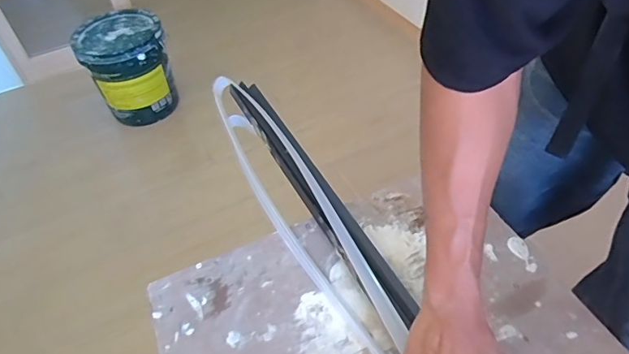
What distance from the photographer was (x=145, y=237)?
4.312 ft

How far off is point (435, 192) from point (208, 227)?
1.041 metres

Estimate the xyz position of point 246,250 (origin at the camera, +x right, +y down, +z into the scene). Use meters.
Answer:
(-0.088, 0.094, 0.611)

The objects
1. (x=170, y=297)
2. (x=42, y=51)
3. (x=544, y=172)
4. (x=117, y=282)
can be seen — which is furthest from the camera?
(x=42, y=51)

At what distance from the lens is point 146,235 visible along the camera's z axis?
1.322m

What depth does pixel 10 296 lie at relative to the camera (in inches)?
47.41

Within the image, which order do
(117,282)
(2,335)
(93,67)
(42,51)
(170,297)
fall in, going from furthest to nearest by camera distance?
(42,51)
(93,67)
(117,282)
(2,335)
(170,297)

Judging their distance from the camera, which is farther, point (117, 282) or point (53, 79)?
point (53, 79)

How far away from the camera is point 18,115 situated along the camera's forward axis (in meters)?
1.672

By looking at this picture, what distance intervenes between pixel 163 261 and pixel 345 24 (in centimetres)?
130.4

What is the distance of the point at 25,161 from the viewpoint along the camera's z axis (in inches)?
59.06

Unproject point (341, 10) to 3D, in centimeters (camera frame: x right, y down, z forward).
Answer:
(11.6, -71.9, 205.9)

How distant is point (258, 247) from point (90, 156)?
116.0cm

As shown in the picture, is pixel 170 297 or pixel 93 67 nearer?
pixel 170 297

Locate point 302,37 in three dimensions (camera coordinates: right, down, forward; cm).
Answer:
(-5.0, -57.2, 195.3)

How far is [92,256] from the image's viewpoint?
4.323ft

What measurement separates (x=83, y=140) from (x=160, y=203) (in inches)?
16.05

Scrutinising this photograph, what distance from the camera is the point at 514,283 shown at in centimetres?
55.9

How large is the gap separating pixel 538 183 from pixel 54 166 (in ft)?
4.609

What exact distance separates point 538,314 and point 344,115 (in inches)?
46.33

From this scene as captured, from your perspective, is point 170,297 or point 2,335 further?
point 2,335

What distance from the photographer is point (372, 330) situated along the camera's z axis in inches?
20.89

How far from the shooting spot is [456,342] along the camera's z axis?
1.382 feet
